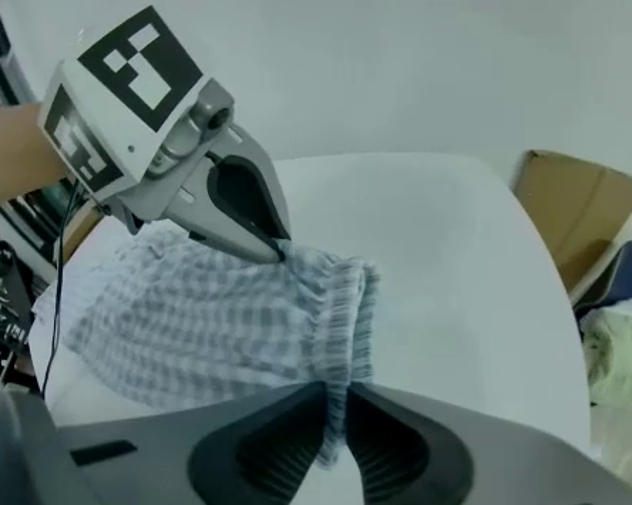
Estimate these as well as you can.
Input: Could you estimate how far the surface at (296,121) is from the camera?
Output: Roughly 0.480 meters
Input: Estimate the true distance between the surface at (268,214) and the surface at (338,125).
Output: Roughly 0.404 meters
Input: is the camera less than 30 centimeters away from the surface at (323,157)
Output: Nope
